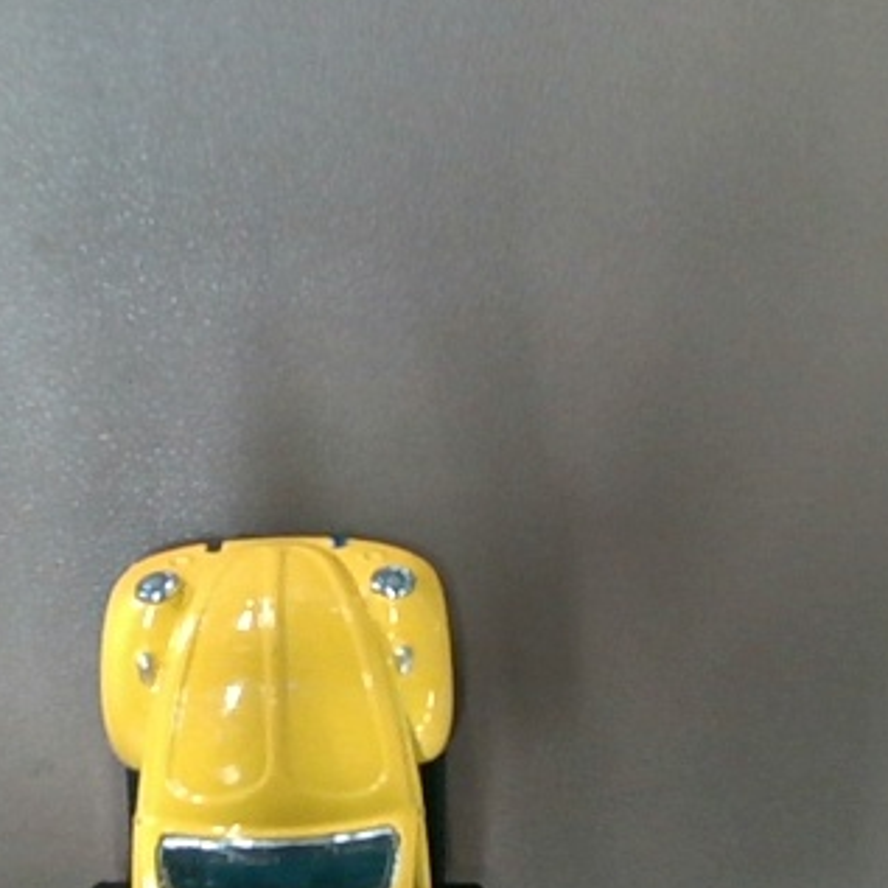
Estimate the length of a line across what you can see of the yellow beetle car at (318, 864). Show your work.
Real size ≈ 3.7 cm
Endpoints: (133, 864), (429, 864)
Size in the image = 429 − 133 = 296 px
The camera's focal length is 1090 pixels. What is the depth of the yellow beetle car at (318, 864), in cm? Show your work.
Distance from the camera = focal length × real size / size in the image = 1090 × 3.7 / 296 = 13.6 cm
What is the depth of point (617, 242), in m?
0.153
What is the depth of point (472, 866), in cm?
16.4
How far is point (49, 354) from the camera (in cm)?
15.4
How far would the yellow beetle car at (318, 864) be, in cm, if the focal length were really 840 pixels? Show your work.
Distance from the camera = focal length × real size / size in the image = 840 × 3.7 / 296 = 10.5 cm
